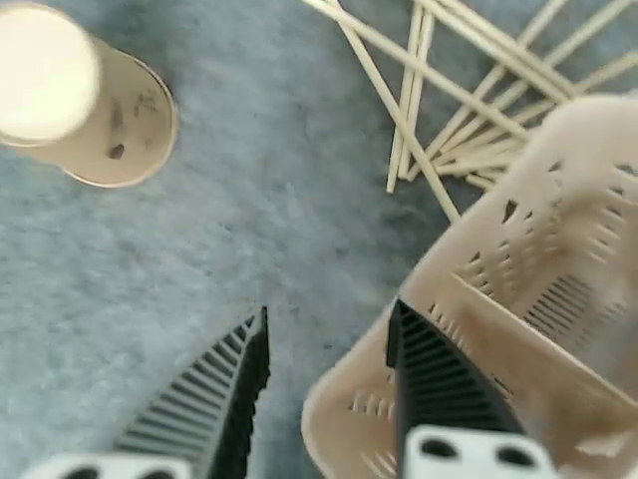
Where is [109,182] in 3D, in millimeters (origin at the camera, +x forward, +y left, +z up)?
(233, 102, 27)

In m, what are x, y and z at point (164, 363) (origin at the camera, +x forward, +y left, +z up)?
(0.262, 0.083, -0.075)

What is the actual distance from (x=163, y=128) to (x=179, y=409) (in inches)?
6.99

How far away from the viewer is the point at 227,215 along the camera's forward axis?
24.2 cm

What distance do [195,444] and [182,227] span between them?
0.18 m

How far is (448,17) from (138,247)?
196mm

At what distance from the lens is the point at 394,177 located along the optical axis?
23.7cm

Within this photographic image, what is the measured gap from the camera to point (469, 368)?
0.333 ft

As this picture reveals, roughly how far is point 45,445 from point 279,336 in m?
0.16

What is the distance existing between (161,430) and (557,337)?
0.768 ft

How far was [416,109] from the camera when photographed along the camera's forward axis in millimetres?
229

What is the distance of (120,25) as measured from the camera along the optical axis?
8.71 inches

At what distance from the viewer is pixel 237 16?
0.717ft

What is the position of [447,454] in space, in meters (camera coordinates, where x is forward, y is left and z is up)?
(0.076, -0.023, -0.037)

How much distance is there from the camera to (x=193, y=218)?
24.2 cm

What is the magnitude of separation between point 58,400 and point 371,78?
25.2 cm

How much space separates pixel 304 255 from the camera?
0.25m

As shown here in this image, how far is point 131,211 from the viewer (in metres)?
0.24
